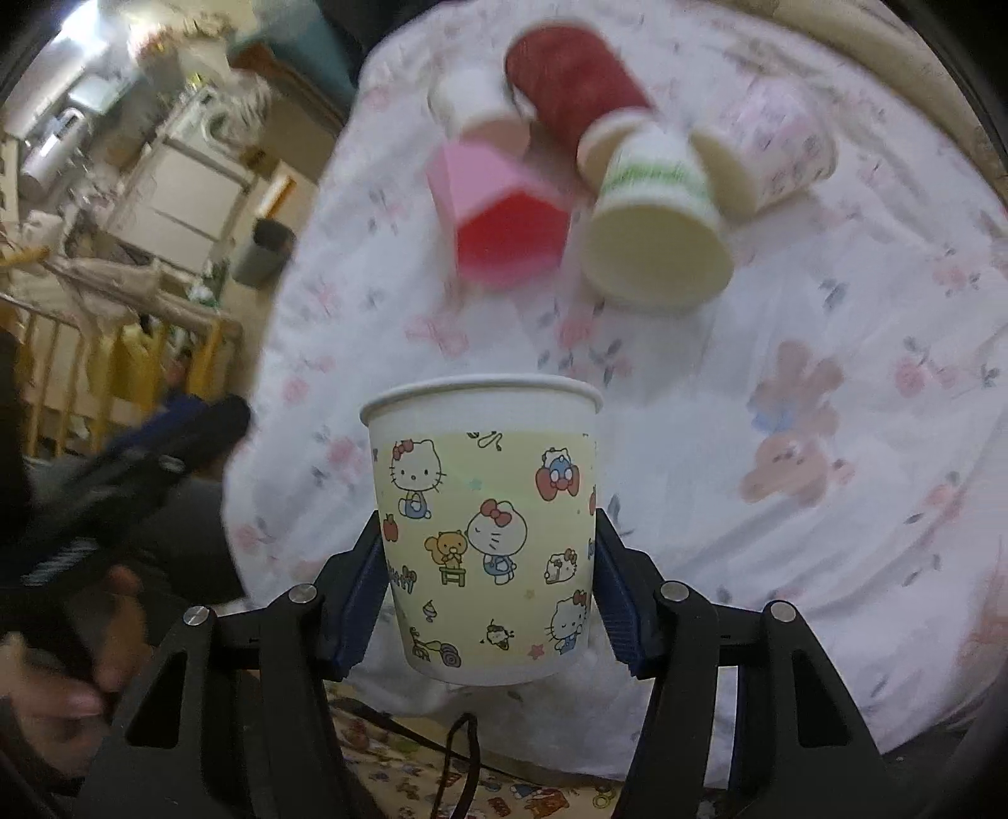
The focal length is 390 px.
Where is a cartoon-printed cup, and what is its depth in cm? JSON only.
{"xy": [484, 465], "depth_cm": 8.3}
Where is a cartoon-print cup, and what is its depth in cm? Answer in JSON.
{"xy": [764, 148], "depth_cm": 11.4}
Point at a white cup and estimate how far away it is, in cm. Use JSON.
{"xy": [652, 248], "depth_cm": 14.2}
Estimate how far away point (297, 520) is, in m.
0.23
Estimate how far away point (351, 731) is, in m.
0.25
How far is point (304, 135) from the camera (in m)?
0.61
